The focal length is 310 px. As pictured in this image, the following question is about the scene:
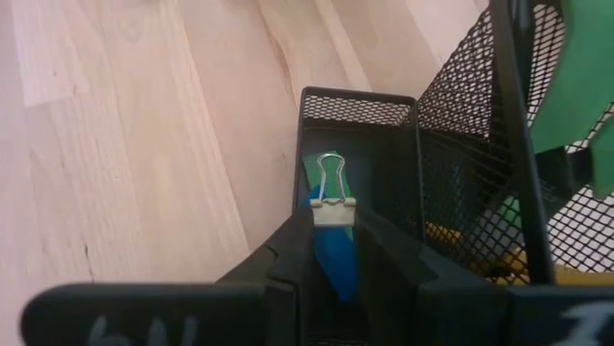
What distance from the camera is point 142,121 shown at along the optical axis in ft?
0.55

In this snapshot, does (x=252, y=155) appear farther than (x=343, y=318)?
Yes

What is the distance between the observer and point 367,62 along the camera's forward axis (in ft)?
0.61

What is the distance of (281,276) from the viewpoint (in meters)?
0.06

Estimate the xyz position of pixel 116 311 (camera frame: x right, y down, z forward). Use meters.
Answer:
(-0.021, 0.016, 0.035)

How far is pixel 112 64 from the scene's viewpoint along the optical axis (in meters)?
0.18

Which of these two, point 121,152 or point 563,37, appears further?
point 121,152

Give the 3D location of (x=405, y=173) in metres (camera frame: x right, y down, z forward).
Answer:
(0.050, 0.000, 0.157)

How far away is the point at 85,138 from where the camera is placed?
163mm

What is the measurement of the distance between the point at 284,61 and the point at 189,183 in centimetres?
8.7

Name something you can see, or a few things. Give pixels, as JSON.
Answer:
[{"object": "organizer", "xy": [460, 86]}, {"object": "small binder clip", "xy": [333, 196]}]

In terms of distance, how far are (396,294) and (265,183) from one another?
0.338ft

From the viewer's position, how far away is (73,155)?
0.16m

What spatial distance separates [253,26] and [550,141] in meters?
0.16

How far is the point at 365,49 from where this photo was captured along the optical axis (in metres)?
0.19

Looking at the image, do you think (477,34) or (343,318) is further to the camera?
(343,318)

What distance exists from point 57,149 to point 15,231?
4.3 centimetres

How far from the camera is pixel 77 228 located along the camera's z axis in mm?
151
